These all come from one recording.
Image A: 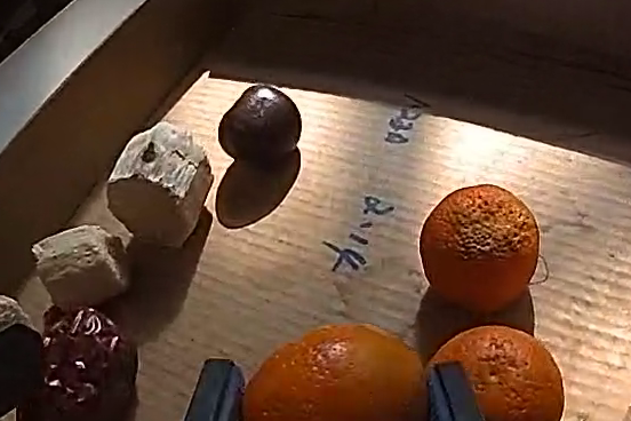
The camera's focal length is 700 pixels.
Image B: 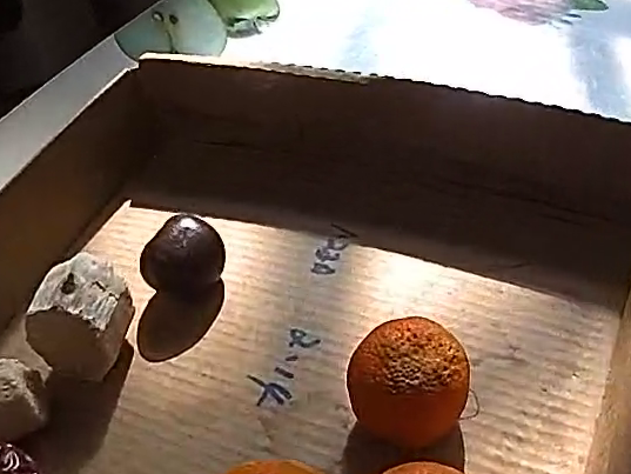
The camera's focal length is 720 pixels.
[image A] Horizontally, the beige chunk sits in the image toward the left.
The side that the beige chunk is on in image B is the left.
